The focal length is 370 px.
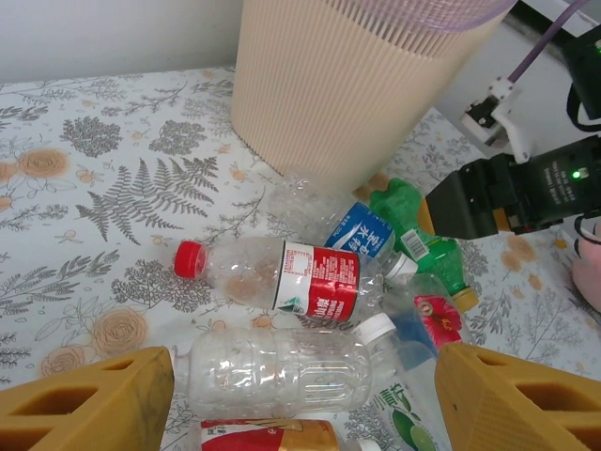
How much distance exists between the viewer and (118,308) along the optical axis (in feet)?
0.989

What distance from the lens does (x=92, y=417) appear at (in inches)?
2.42

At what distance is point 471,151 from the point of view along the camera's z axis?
63.0cm

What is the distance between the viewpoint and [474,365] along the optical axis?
7.6 centimetres

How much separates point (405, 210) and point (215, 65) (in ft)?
1.331

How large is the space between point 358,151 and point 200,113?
0.703ft

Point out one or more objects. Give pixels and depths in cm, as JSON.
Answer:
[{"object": "bin", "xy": [357, 85], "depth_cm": 33.0}]

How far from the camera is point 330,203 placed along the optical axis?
37.3 centimetres

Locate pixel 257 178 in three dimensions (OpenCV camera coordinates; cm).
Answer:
(-4.6, -5.6, 43.7)

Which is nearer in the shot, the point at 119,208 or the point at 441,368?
the point at 441,368

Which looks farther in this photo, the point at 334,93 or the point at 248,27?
the point at 248,27

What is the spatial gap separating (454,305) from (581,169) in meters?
0.148

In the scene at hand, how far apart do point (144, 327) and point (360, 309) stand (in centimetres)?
17.8

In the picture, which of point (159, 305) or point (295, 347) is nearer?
point (295, 347)

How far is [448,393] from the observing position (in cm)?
8.7

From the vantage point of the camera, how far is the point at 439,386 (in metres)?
0.092

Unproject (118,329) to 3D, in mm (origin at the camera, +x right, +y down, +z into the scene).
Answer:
(-141, 82, 292)

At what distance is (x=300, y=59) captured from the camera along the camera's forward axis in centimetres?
34.4
